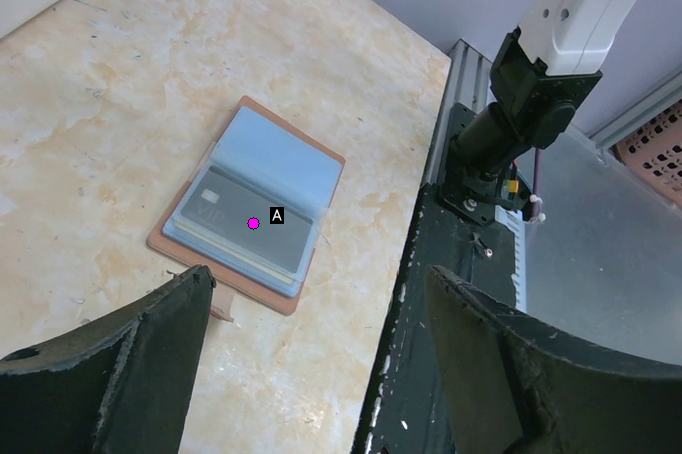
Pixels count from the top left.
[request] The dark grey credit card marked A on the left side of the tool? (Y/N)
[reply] Y.
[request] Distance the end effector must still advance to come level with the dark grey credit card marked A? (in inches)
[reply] 4.1 inches.
